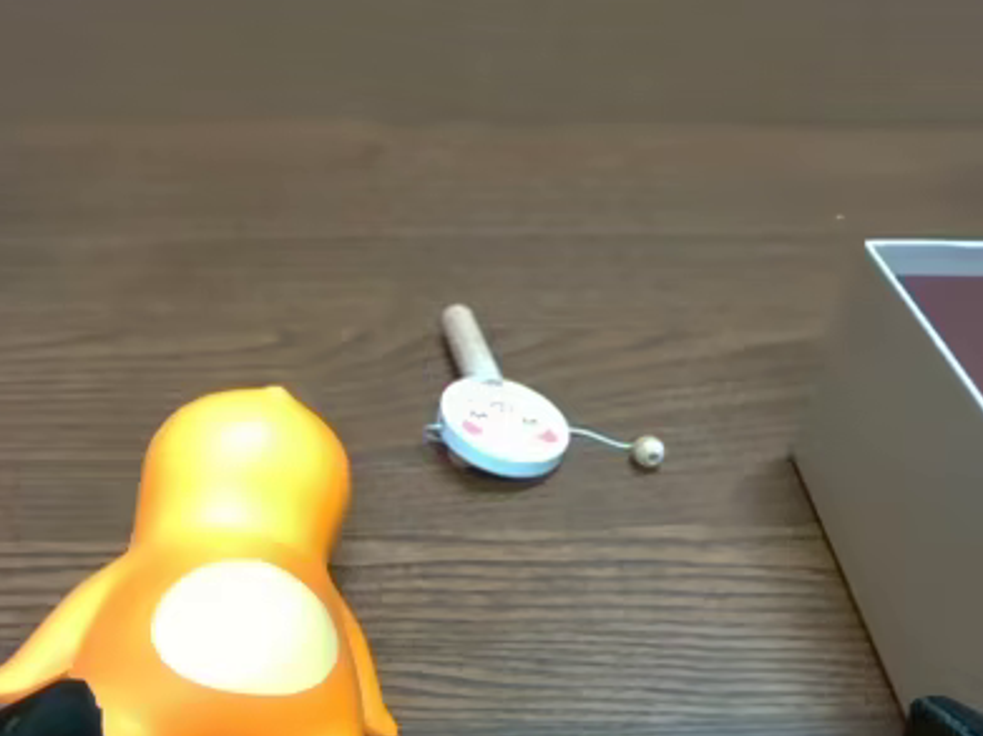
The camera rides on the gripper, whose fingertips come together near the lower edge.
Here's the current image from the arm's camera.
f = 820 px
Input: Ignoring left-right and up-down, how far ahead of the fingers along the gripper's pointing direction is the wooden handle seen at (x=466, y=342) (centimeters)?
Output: 25.5
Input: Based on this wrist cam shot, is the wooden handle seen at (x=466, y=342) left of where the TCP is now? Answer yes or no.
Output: yes
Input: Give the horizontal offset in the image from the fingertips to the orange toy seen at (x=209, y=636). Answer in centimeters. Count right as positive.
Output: -6.0
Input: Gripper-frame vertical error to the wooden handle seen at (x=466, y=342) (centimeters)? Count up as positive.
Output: -4.5
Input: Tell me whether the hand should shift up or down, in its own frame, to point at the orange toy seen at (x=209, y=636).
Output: down
